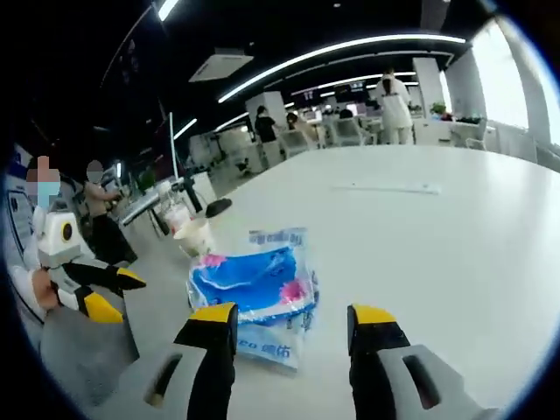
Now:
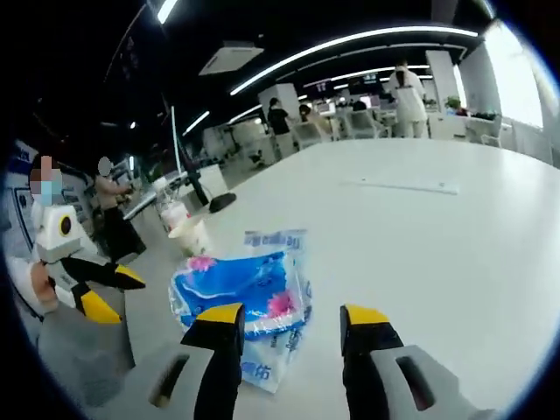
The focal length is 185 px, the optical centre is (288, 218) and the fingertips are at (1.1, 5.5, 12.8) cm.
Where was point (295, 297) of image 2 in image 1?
[304, 284]
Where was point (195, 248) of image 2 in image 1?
[201, 248]
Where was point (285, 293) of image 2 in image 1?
[294, 281]
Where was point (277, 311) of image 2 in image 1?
[290, 297]
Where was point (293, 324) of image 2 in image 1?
[305, 307]
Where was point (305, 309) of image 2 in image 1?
[314, 294]
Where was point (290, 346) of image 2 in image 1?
[305, 326]
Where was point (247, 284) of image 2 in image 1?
[260, 275]
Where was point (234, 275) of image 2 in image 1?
[246, 268]
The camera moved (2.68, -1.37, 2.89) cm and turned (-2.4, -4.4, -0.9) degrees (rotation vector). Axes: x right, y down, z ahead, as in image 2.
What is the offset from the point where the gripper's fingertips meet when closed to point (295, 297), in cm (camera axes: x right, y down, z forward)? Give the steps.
Same point in image 1: (304, 284)
Lens distortion: small
Without the rotation = (304, 284) rotated by (2.4, 4.4, 0.9) degrees = (317, 276)
Disparity in x = 317 - 295 = 22 px
Pixels from centre = 317 - 288 = 29 px
Depth = (focal length * move right - pixels from centre * move ahead) / disparity = (185 * 2.68 - 29 * 2.89) / 22 = (495.8 - 83.81) / 22 = 411.99 / 22 = 18.7 cm
Right of the camera ~ 0.7 cm
Down from the camera ~ 8.6 cm
From the fingertips = (right, down, depth) - fingertips = (0.7, 8.6, 18.7) - (1.1, 5.5, 12.8) = (-0.4, 3.1, 5.9) cm
Between the fingers? no
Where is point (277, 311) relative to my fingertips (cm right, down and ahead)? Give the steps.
Same point in image 1: (290, 297)
Lens distortion: small
Without the rotation = (290, 297) rotated by (2.4, 4.4, 0.9) degrees = (303, 288)
Disparity in x = 303 - 277 = 26 px
Pixels from centre = 303 - 288 = 15 px
Depth = (focal length * move right - pixels from centre * move ahead) / disparity = (185 * 2.68 - 15 * 2.89) / 26 = (495.8 - 43.35) / 26 = 452.45 / 26 = 17.4 cm
Right of the camera ~ -1.2 cm
Down from the camera ~ 9.7 cm
From the fingertips = (right, down, depth) - fingertips = (-1.2, 9.7, 17.4) - (1.1, 5.5, 12.8) = (-2.3, 4.2, 4.6) cm
Between the fingers? no
